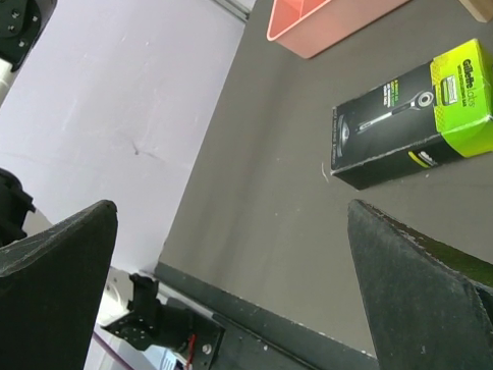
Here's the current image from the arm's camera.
I want to know the distance between the gripper fingertips and the box at (x=441, y=114). Answer in millimetres. No need to be exact. Spell it out. three hundred twelve millimetres
